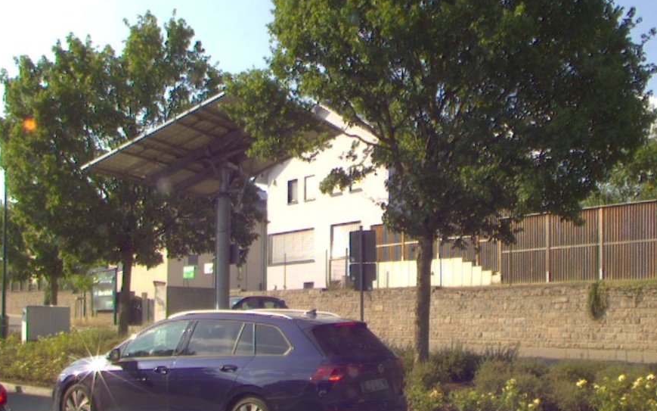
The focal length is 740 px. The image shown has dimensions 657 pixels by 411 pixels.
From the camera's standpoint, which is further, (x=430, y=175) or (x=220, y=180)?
(x=220, y=180)

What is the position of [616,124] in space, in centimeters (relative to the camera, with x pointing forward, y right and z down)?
(943, 358, -95)

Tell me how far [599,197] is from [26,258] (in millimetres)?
23938

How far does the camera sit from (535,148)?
995cm

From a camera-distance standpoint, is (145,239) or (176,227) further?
(176,227)

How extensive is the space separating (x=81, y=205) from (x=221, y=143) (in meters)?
4.08

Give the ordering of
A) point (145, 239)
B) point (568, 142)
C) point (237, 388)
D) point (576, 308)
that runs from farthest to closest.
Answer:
1. point (576, 308)
2. point (145, 239)
3. point (568, 142)
4. point (237, 388)

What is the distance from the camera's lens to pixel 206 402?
7.57m

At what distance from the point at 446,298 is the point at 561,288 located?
476 cm

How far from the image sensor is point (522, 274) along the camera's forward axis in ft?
91.6

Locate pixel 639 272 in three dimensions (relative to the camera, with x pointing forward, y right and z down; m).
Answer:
(24.62, 10.35, 2.15)

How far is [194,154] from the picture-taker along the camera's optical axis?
1523 centimetres

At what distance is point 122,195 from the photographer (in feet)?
62.6

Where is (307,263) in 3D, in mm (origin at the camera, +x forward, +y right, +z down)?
(41649, -1179, 3140)

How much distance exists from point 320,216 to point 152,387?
3329cm

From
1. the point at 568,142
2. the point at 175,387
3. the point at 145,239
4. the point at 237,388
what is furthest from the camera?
the point at 145,239

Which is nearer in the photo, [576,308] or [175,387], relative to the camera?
[175,387]

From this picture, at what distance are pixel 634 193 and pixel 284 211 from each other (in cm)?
2201

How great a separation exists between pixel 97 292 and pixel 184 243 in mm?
34126

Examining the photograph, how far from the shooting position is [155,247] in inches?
710

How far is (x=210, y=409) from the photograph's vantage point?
7.50 metres

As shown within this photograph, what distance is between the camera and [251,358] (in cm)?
743

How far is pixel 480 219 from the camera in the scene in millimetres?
11676
